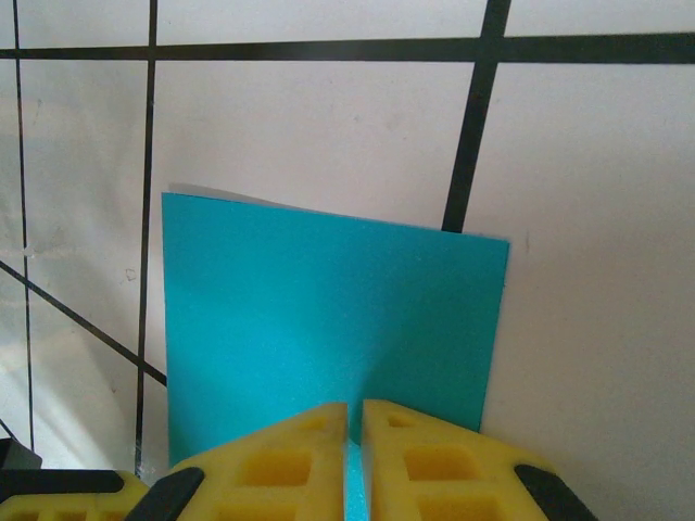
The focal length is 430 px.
the point at (x=434, y=227) vs the point at (x=693, y=342), which is further away Answer: the point at (x=434, y=227)
between the point at (x=104, y=390) and the point at (x=237, y=429) which is further from camera Answer: the point at (x=104, y=390)
Is it the case that the point at (x=104, y=345) lies farther from the camera than the point at (x=270, y=156)? Yes or no? Answer: yes
Let me know whether the point at (x=16, y=81) is farther from the camera than 300 mm. Yes or no? Answer: no
